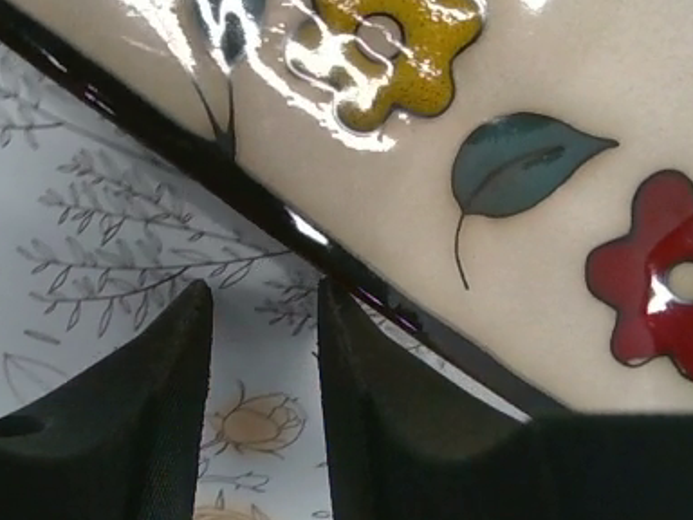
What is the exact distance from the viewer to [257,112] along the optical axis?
13.0cm

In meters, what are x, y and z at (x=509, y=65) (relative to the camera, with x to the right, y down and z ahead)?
(0.030, -0.036, 0.134)

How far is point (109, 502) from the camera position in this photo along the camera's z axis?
2.19 inches

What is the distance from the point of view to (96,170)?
13.6cm

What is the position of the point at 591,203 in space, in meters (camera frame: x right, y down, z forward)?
(0.048, -0.011, 0.145)

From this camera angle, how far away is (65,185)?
13.6 cm

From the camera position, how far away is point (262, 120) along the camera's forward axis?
0.428ft

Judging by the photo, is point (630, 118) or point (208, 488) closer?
point (630, 118)

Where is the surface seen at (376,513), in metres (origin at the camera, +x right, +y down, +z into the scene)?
(0.003, 0.023, 0.067)

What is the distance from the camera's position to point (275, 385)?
16.3cm

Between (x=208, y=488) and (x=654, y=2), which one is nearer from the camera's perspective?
(x=654, y=2)

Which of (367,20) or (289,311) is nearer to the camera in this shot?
(367,20)

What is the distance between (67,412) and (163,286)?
0.238ft

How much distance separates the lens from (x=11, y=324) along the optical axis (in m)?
0.147

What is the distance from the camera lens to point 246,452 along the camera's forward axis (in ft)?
0.557

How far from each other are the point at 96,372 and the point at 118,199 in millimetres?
56

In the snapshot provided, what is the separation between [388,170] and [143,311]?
0.060 m

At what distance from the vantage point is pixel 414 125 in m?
0.136

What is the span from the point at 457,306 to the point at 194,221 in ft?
0.187

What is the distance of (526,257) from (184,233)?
0.228 ft

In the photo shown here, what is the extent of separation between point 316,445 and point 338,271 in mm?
49
